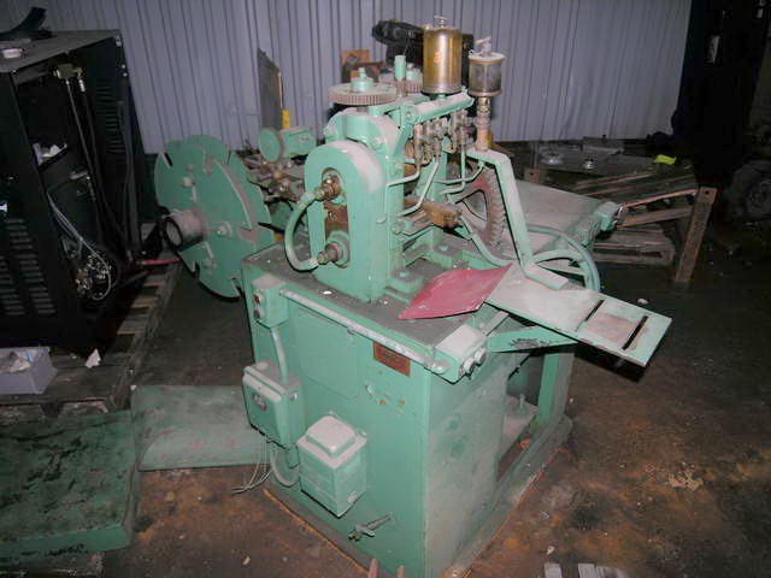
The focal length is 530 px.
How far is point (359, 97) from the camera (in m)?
1.208
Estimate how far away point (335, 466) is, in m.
1.371
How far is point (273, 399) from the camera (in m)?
1.505
